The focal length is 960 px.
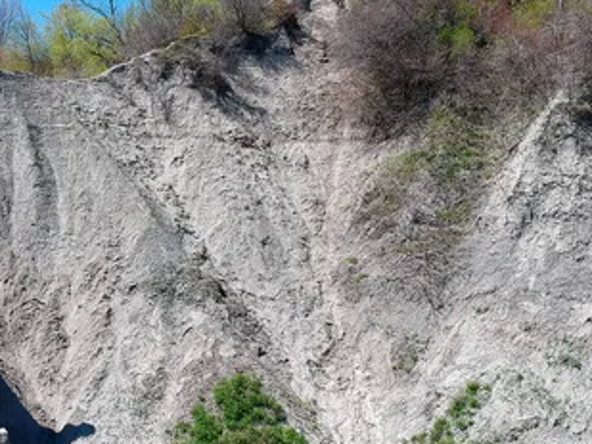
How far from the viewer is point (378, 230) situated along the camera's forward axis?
21543mm

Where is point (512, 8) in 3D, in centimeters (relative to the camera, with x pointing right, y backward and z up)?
(605, -2808, 600)

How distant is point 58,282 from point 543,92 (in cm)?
1204

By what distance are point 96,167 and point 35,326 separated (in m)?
4.55

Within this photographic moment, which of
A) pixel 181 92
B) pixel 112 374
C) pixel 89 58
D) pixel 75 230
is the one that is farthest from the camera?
pixel 89 58

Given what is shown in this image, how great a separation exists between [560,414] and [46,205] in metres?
12.2

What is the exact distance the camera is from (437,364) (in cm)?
1856

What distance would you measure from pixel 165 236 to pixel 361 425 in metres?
6.13

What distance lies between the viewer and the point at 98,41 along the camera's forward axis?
3247 cm

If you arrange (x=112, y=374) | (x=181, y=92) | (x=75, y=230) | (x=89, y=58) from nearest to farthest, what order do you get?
(x=112, y=374) → (x=75, y=230) → (x=181, y=92) → (x=89, y=58)

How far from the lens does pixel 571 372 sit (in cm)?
1742

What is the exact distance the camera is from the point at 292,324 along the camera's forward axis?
20.1m

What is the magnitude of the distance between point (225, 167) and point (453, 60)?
6.41m

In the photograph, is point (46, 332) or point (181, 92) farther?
point (181, 92)

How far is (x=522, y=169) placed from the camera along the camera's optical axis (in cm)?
2133

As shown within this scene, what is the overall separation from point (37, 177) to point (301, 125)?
705cm

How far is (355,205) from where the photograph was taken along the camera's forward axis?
884 inches

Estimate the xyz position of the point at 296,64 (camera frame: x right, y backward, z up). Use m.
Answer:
(-0.02, -27.29, 4.44)

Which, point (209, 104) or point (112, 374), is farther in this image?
point (209, 104)

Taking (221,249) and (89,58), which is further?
(89,58)

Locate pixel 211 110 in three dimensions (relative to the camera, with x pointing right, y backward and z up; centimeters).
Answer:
(-222, -2518, 294)

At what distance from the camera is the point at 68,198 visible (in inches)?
876

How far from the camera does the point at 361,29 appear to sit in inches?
1009
